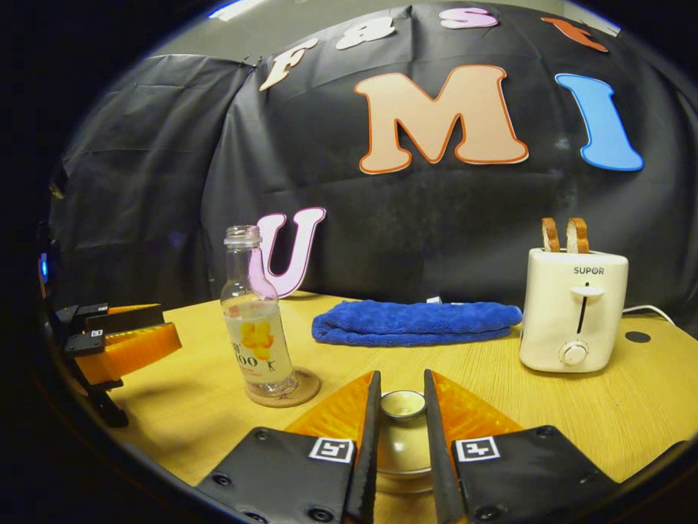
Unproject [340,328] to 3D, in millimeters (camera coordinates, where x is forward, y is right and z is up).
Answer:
(419, -19, -130)

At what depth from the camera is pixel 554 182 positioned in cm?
34.4

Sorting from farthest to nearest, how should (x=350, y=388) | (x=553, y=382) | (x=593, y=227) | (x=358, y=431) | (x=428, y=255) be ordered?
(x=428, y=255) > (x=593, y=227) > (x=553, y=382) > (x=350, y=388) > (x=358, y=431)

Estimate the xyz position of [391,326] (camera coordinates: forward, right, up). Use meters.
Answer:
(0.395, 0.068, -0.123)

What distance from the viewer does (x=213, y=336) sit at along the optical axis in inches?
17.11

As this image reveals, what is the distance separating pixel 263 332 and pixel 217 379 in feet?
0.506

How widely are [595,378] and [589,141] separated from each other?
51.4cm

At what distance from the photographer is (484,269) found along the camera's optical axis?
0.480m

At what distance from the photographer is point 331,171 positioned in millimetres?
653

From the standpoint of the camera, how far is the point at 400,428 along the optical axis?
0.098 m

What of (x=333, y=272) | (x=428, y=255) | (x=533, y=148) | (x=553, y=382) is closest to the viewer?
(x=553, y=382)

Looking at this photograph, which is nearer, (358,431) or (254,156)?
(358,431)

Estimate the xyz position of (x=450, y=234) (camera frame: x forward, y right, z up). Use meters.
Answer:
(0.508, 0.221, 0.071)

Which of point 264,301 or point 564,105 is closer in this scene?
point 264,301

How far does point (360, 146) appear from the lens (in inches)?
23.00

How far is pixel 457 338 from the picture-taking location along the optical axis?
0.353 meters

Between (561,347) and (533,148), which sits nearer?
(561,347)

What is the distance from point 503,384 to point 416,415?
0.199 metres

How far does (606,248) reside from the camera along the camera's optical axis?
11.15 inches

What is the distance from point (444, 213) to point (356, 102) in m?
0.449

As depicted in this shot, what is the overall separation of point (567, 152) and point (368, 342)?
22.84 inches

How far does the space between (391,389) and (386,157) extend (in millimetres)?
544

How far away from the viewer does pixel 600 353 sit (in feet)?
0.499
